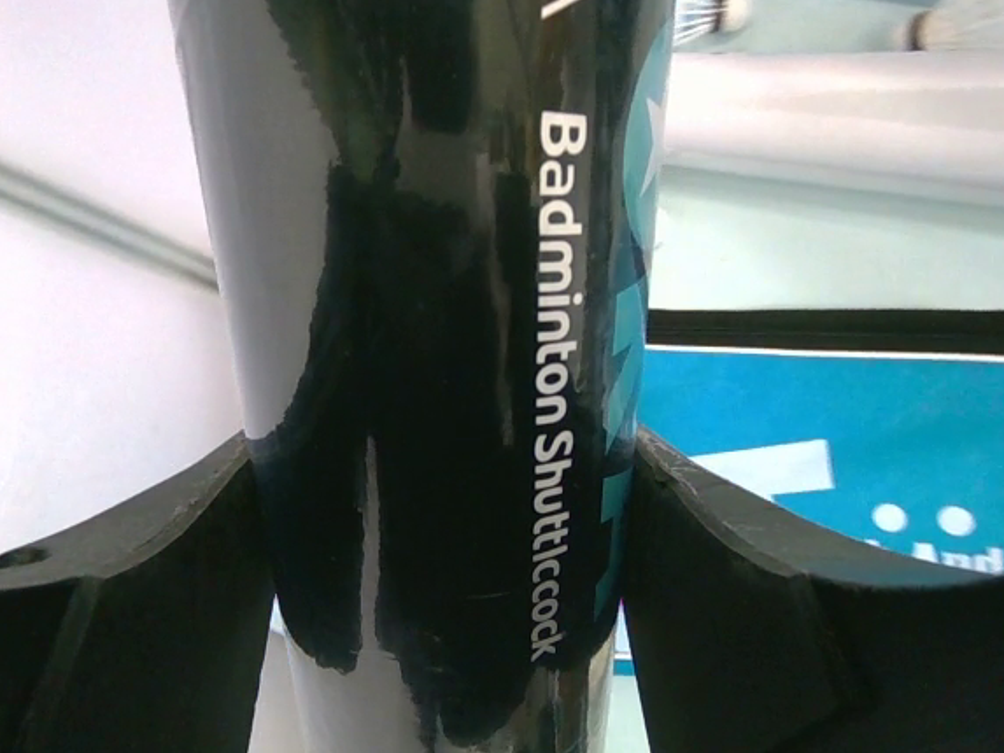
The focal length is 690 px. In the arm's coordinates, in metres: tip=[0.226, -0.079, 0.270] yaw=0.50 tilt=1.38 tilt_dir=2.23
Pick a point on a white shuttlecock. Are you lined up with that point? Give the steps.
White shuttlecock: at (707, 11)
Spot straight below the gripper: (779, 552)
Gap right in the picture ~ 0.026 m (measured in the arm's xy plane; from this camera angle, the point appears left of the landing spot)
Gap up in the picture ~ 0.329 m
Picture right, in the arm's axes = (cos(yaw), sin(yaw)) = (cos(0.50), sin(0.50)) = (0.878, 0.479)
Picture up, in the arm's axes = (-sin(yaw), cos(yaw)) = (-0.479, 0.878)
Move = gap right * picture right + gap up * picture up = 0.026 * (0.878, 0.479) + 0.329 * (-0.479, 0.878) = (-0.135, 0.301) m
New position = tip + move = (0.226, -0.079) + (-0.135, 0.301) = (0.091, 0.222) m
Distance to move = sqrt((-0.135)**2 + 0.301**2) = 0.330 m
Lined up (within 0.02 m)? 0.330 >= 0.02, so no
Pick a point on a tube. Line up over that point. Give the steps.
Tube: at (423, 95)
Spot straight below the gripper: (779, 552)
Gap right in the picture ~ 0.054 m (measured in the arm's xy plane; from this camera angle, the point appears left of the landing spot)
Gap up in the picture ~ 0.008 m
Picture right, in the arm's axes = (cos(yaw), sin(yaw)) = (cos(0.50), sin(0.50)) = (0.878, 0.479)
Picture up, in the arm's axes = (-sin(yaw), cos(yaw)) = (-0.479, 0.878)
Move = gap right * picture right + gap up * picture up = 0.054 * (0.878, 0.479) + 0.008 * (-0.479, 0.878) = (0.044, 0.033) m
New position = tip + move = (0.226, -0.079) + (0.044, 0.033) = (0.270, -0.046) m
Distance to move = sqrt(0.044**2 + 0.033**2) = 0.055 m
Lined up before the move (within 0.02 m)? 0.055 >= 0.02, so no
